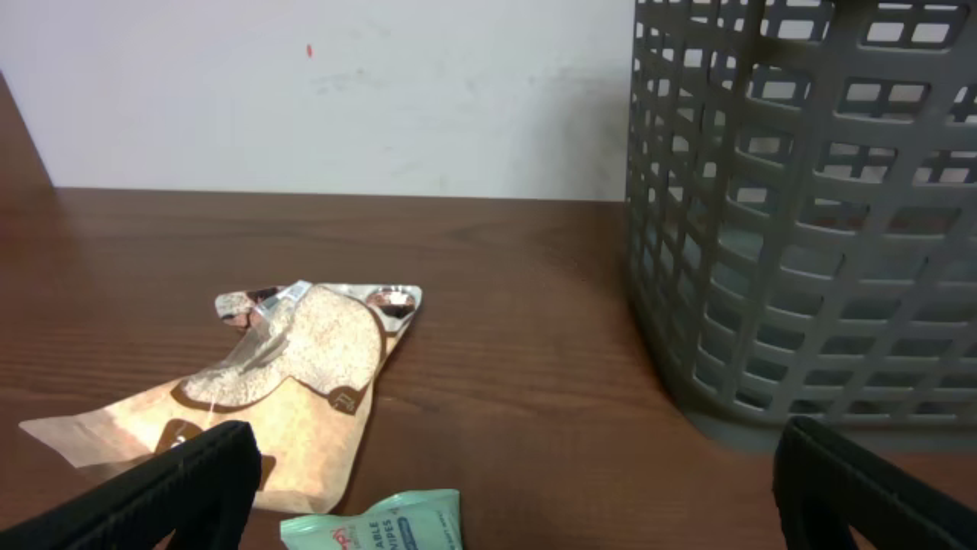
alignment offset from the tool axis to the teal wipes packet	left by 5 centimeters and down by 13 centimeters
